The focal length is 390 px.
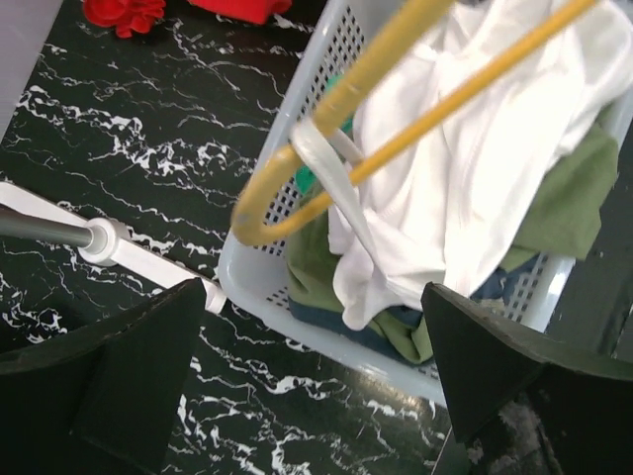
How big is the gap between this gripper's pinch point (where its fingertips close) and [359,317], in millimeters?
118

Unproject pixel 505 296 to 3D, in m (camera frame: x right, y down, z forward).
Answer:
(0.156, 0.046, 0.319)

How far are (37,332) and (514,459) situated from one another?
23.65 inches

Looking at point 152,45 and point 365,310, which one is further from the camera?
point 152,45

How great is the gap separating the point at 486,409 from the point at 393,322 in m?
0.227

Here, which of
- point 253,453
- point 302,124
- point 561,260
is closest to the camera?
point 302,124

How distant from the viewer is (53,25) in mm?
559

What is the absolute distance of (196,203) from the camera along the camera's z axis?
1.568ft

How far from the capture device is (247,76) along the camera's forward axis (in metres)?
0.481

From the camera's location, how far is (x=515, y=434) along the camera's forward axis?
0.082 m

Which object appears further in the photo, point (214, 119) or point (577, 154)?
point (214, 119)

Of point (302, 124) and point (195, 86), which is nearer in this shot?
point (302, 124)

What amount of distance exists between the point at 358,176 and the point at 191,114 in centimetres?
42.4

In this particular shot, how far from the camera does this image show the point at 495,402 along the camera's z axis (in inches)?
3.61

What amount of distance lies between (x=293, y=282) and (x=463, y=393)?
0.214 meters

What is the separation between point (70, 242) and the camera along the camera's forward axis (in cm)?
43.0

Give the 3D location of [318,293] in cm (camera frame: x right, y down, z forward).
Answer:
(0.1, 4.1, 30.6)

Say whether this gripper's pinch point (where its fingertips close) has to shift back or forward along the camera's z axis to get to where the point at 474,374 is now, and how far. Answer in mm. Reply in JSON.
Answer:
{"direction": "back", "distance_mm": 46}

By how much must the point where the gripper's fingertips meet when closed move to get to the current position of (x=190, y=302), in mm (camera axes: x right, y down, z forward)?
(-42, 2, -16)

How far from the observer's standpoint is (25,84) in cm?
55.9

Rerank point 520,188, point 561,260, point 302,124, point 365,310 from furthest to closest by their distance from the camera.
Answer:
point 561,260
point 365,310
point 520,188
point 302,124

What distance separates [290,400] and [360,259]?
0.247 meters

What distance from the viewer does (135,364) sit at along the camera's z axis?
94mm

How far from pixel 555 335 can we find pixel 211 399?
0.376 metres

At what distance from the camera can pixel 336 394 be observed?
16.42 inches

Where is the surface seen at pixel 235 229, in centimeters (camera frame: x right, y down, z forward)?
(-2.6, -0.4, 12.0)

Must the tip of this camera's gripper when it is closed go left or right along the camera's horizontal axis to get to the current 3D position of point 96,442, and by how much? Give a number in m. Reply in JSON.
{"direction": "left", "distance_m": 0.044}
